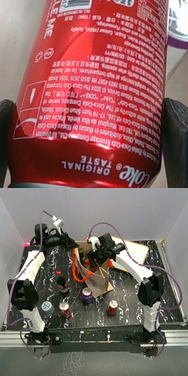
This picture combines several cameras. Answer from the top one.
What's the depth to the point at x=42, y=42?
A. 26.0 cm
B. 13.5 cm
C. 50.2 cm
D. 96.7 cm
B
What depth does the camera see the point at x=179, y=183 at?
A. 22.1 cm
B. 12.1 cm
B
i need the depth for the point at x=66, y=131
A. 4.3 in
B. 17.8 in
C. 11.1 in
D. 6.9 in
A
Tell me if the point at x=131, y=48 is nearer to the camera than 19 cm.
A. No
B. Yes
B
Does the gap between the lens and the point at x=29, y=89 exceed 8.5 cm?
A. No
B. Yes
B
